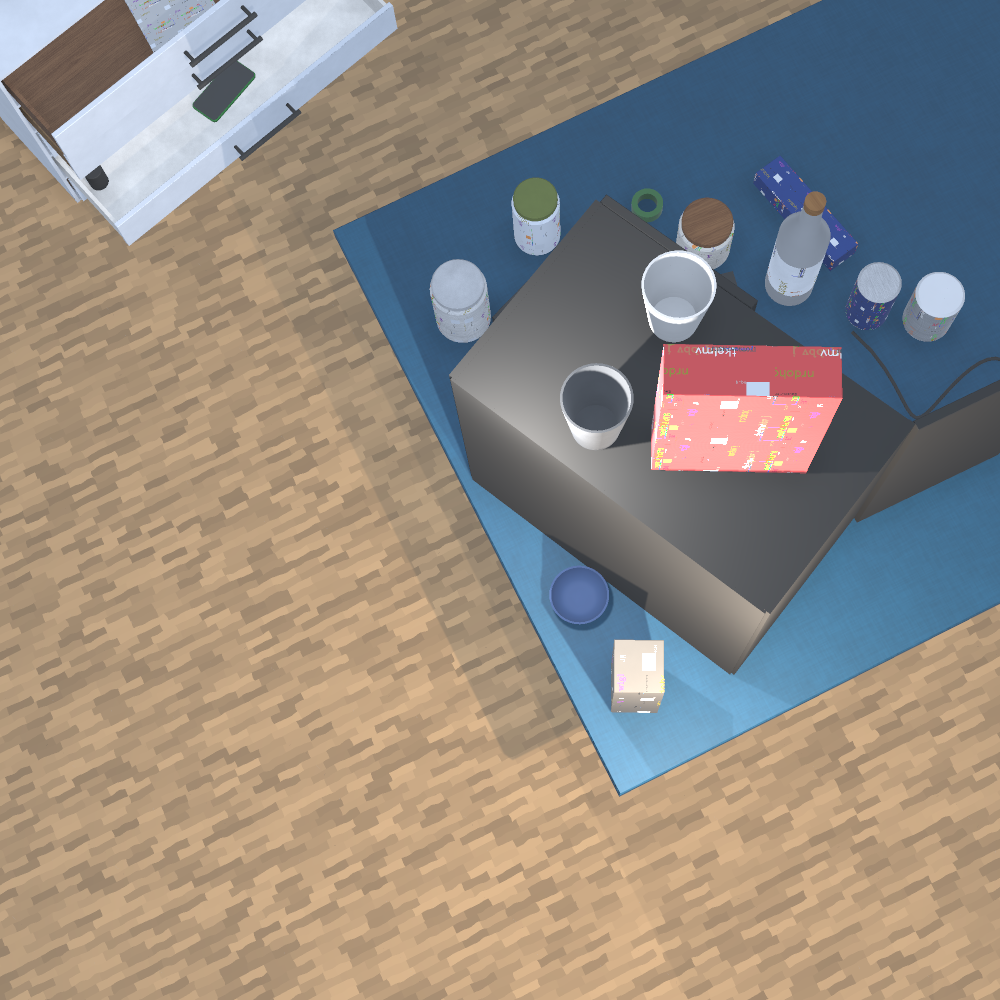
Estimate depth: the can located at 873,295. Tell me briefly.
The camera is 2.48 metres from the can located at 873,295.

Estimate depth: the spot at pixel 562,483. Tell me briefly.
The camera is 2.17 metres from the spot at pixel 562,483.

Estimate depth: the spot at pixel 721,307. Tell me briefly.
The camera is 2.12 metres from the spot at pixel 721,307.

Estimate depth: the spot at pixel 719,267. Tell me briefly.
The camera is 2.63 metres from the spot at pixel 719,267.

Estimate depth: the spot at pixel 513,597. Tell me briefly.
The camera is 3.33 metres from the spot at pixel 513,597.

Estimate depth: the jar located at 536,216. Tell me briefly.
The camera is 2.52 metres from the jar located at 536,216.

